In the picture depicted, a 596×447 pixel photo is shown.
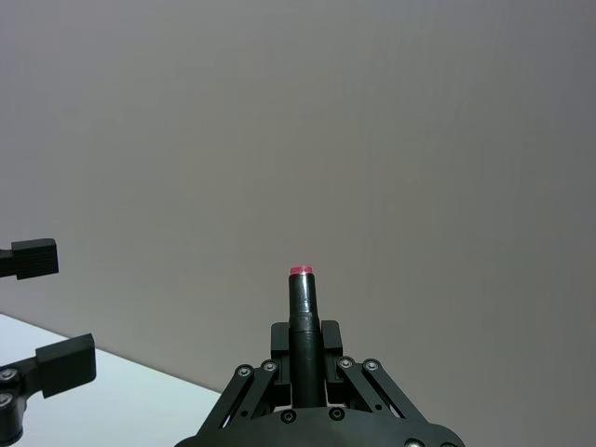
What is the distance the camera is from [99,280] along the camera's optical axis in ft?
1.33

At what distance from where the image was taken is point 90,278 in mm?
408

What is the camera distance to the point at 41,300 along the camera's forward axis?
0.44 metres

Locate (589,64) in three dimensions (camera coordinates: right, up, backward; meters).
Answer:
(0.191, 0.104, -0.237)

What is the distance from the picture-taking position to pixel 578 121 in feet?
0.80

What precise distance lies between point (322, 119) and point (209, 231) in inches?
5.79

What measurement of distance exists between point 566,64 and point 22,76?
497 mm

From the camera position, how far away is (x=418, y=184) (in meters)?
0.28

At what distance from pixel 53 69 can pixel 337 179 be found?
31.8 centimetres

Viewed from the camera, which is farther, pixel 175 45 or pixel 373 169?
pixel 175 45

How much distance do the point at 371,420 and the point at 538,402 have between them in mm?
259

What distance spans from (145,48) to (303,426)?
35.0 centimetres

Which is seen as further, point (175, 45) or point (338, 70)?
point (175, 45)

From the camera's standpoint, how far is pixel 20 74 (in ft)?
1.28

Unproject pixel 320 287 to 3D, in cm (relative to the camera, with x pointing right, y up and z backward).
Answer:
(2.3, -5.6, -32.3)

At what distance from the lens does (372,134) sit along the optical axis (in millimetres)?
287

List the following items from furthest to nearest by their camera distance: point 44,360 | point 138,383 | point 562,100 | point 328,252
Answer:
1. point 138,383
2. point 328,252
3. point 562,100
4. point 44,360

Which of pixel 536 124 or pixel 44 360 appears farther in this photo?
pixel 536 124

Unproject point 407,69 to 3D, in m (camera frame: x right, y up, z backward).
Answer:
(0.083, 0.115, -0.271)

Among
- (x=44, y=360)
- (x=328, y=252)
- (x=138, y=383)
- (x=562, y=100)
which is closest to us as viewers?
(x=44, y=360)

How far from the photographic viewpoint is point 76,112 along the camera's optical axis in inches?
14.73

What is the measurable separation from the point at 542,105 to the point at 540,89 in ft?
0.04

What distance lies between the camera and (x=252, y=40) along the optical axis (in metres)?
0.30
